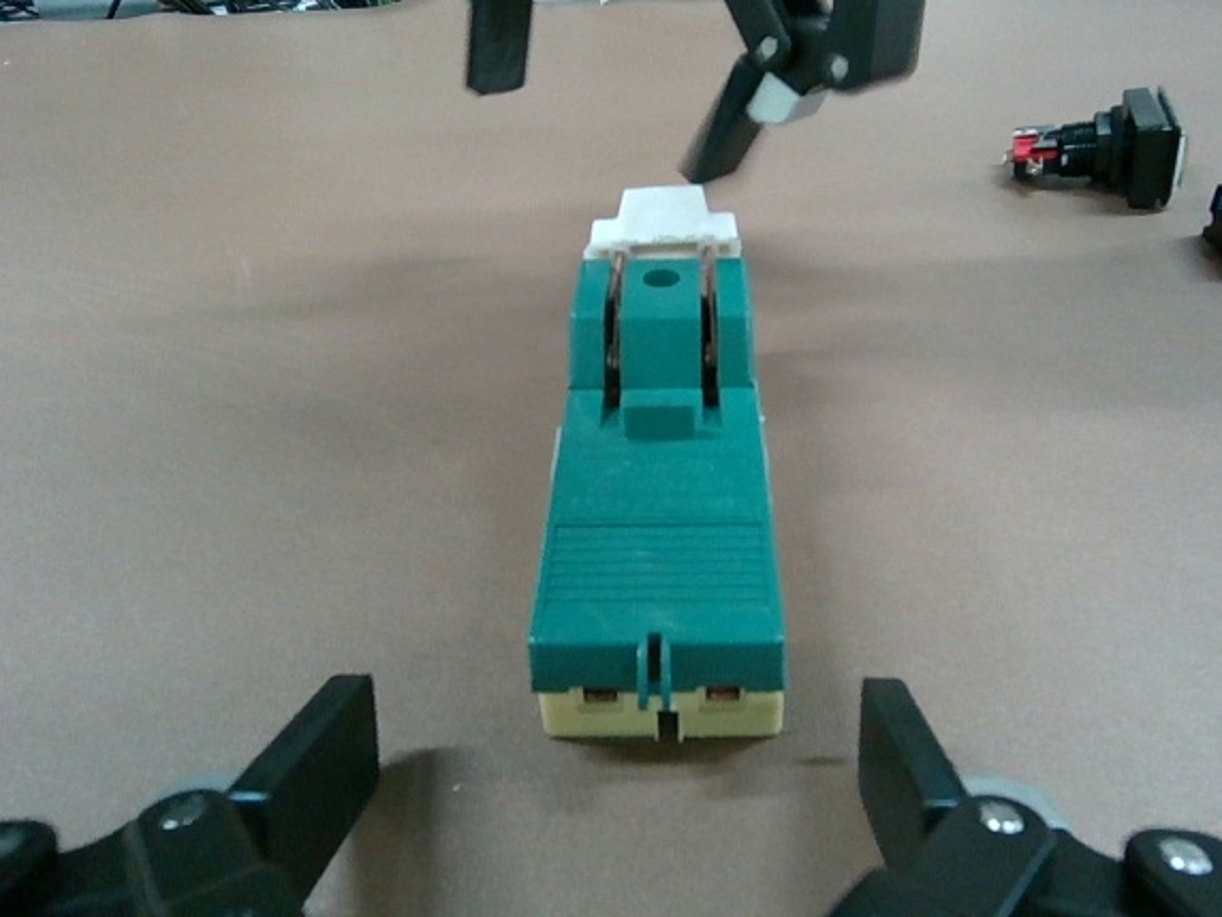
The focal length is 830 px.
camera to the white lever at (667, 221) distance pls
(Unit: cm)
21 cm
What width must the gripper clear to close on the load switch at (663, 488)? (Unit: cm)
4 cm
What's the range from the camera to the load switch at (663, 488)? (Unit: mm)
159 mm
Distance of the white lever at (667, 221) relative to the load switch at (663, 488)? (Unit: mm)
84 mm
